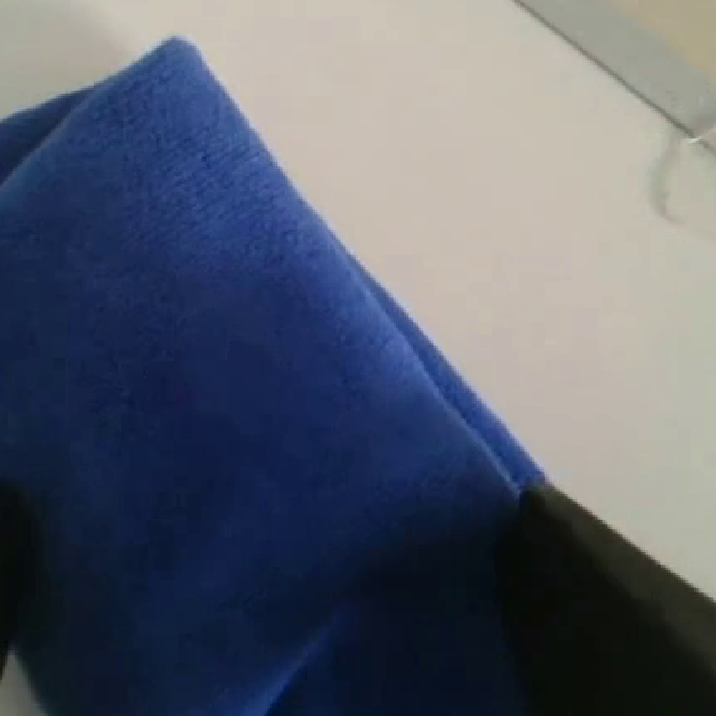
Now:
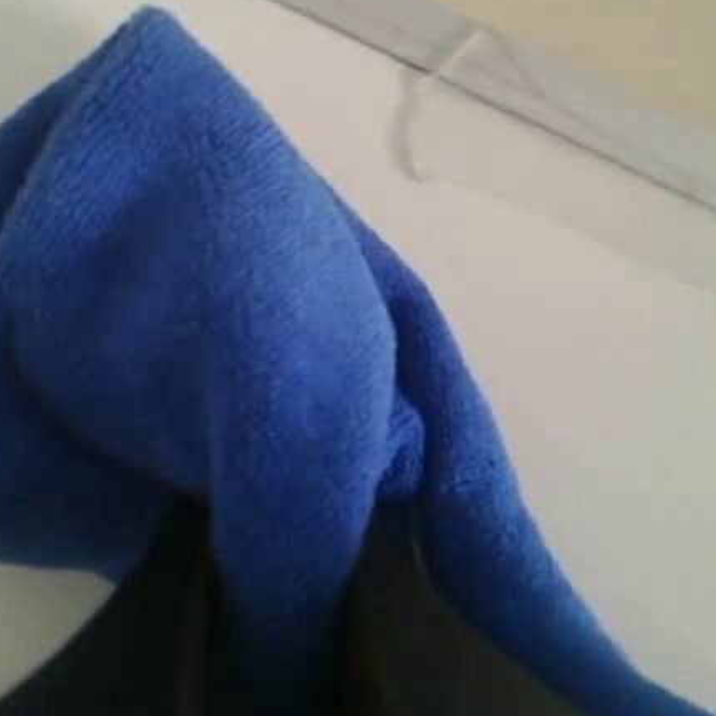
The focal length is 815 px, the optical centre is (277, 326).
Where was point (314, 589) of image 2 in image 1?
moved
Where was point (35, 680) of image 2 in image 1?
on the gripper
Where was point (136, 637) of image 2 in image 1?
on the gripper
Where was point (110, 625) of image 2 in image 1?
on the gripper
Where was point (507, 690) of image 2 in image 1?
on the gripper
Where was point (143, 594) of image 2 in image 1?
on the gripper
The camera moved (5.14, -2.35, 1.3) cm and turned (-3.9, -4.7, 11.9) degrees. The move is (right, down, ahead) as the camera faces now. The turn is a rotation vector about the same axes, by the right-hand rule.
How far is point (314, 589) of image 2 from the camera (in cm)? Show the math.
In image 1: it moved, so can't triangulate
Depth by eye ≈ 9.2 cm
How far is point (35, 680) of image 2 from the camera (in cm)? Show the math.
In image 1: it moves with the camera, so can't triangulate
Depth by eye ≈ 7.1 cm
